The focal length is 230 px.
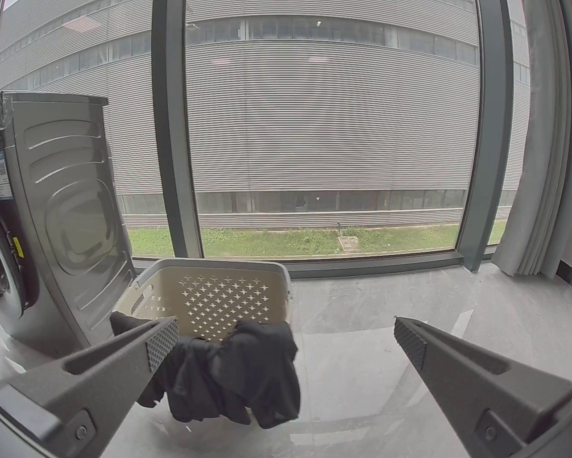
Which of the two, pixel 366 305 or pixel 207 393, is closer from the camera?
pixel 207 393

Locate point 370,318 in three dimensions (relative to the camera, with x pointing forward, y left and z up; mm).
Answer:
(860, -329, -352)

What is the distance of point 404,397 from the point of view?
1.813 feet

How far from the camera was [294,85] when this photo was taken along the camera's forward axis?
2.668ft

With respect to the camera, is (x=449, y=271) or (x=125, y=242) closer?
(x=125, y=242)

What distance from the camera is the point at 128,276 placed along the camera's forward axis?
765mm

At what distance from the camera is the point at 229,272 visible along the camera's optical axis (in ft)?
2.014

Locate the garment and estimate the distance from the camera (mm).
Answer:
[227, 379], 353 mm

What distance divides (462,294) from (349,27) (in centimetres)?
127.5

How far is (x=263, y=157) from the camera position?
935mm

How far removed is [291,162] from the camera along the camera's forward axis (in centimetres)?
95.0

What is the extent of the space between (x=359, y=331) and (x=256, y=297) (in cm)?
42.8

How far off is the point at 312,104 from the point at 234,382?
0.929 metres

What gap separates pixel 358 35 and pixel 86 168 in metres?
1.102

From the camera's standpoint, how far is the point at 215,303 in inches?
25.86

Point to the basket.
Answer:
(209, 293)

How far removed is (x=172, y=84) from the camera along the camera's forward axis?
0.700 metres

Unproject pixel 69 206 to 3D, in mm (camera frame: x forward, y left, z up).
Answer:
(478, 583, 45)

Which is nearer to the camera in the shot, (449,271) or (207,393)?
(207,393)
